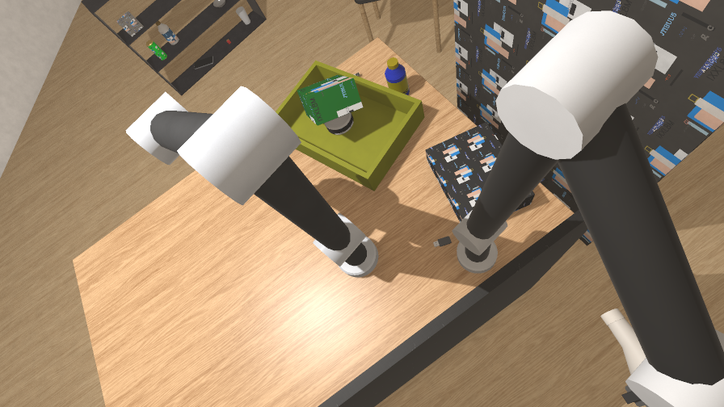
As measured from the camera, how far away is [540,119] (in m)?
0.241

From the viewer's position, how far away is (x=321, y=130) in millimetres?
1097

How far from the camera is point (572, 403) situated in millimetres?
1384

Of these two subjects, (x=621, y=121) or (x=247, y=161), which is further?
(x=247, y=161)

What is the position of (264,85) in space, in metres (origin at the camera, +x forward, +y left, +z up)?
(2.469, 0.664, 0.808)

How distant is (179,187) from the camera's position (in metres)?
1.161

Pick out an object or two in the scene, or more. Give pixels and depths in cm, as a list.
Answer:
- box (330, 98): 91.2 cm
- bottle (397, 77): 98.6 cm

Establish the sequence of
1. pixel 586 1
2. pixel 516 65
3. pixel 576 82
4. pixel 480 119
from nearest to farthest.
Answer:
pixel 576 82 → pixel 586 1 → pixel 516 65 → pixel 480 119

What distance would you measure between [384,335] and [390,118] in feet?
1.945

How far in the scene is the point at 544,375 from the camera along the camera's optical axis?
1.440 meters

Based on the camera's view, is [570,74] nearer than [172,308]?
Yes

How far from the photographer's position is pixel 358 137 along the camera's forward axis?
1052mm

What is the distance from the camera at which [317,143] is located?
108.2 cm

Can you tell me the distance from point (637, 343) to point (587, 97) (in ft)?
1.775

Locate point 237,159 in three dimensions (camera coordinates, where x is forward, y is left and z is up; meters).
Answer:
(0.319, 0.110, 0.039)

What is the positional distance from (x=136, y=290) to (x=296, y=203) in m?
0.871

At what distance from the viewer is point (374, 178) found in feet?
3.077

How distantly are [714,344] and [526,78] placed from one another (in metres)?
0.251
